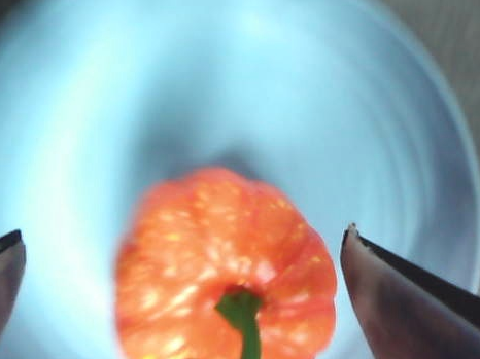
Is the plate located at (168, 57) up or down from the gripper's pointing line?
Up
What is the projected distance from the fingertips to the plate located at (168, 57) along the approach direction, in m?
0.08 m
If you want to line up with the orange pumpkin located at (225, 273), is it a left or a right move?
Right
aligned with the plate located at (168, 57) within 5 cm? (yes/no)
Yes
